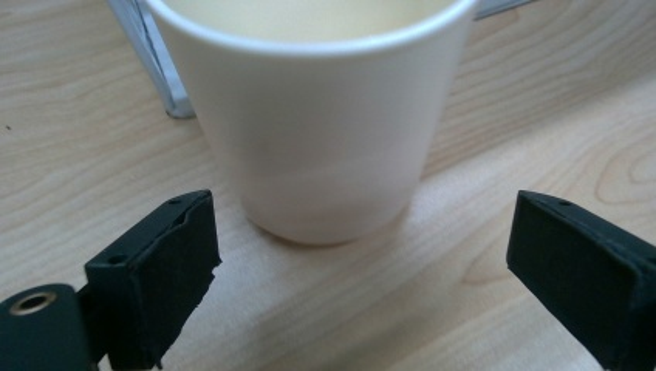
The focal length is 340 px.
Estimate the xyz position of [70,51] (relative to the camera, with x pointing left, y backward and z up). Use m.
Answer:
(0.156, -0.201, 0.081)

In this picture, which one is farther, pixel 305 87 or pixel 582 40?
pixel 582 40

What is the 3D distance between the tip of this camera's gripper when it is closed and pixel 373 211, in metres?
0.010

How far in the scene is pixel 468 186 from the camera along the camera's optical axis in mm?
151

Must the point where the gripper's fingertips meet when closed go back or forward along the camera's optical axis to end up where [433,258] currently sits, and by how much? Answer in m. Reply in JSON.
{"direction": "forward", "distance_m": 0.020}

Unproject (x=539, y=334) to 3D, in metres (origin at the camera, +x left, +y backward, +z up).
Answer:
(-0.076, -0.119, -0.053)

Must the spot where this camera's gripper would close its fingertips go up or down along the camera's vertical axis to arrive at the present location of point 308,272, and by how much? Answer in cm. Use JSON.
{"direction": "down", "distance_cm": 2.7}

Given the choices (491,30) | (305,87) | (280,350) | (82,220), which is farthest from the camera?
(491,30)

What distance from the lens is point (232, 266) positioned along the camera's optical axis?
133 millimetres

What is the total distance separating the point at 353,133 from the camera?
0.080m

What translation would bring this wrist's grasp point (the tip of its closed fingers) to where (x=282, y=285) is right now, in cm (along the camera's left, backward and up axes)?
(2.7, -1.5, -3.1)

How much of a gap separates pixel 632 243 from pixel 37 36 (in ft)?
0.977

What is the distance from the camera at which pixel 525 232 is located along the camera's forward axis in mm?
78

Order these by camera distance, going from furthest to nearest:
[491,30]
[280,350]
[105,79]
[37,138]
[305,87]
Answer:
[491,30]
[105,79]
[37,138]
[280,350]
[305,87]

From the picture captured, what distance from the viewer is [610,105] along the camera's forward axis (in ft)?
0.579

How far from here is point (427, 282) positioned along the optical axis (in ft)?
0.424

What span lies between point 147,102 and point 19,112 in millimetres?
66

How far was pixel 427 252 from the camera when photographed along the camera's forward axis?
0.135m

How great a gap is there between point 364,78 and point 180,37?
0.122 feet

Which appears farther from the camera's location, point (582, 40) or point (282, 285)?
point (582, 40)

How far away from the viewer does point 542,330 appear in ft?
0.394

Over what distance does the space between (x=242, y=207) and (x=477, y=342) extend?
0.343 feet

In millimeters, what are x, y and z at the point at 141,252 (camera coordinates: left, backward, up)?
(35, -62, -12)

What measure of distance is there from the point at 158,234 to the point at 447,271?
0.106 meters

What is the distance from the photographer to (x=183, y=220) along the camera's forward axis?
0.243 feet

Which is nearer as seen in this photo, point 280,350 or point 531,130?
point 280,350

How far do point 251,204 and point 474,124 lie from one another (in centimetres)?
11.8
